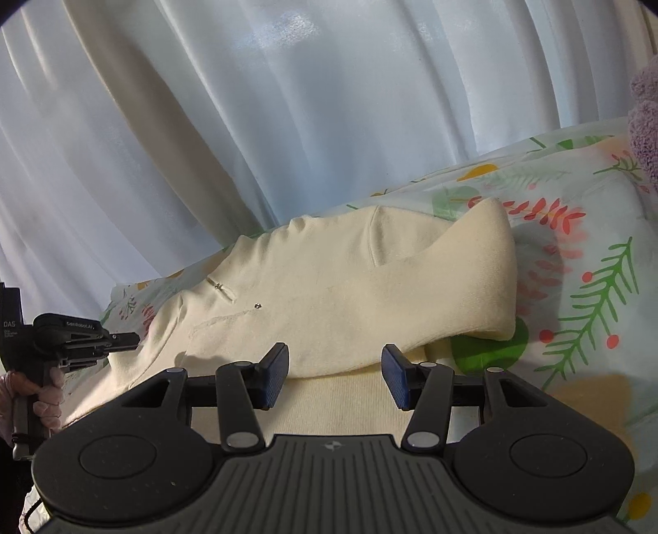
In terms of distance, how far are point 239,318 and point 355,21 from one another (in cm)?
40.4

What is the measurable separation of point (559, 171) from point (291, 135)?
1.201 ft

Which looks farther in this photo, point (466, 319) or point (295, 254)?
point (295, 254)

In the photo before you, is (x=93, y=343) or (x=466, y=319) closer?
(x=466, y=319)

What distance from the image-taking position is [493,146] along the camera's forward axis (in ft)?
1.27

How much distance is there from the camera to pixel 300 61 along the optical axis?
1.137ft

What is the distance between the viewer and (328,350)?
22.9cm

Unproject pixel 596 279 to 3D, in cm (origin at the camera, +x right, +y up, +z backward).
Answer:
(18.2, -0.1, -15.5)

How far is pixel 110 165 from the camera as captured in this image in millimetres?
454

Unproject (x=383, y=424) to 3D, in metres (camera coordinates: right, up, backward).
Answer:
(0.030, -0.089, -0.170)

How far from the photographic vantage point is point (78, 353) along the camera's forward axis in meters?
0.24

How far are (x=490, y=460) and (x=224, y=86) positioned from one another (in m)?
0.49

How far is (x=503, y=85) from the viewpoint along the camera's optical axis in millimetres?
312

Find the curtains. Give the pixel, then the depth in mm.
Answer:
[288,103], 392 mm

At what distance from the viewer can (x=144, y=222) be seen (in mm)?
548

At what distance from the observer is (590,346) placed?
0.440 ft

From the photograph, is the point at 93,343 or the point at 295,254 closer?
the point at 93,343

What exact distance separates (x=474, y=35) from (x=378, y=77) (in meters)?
0.15
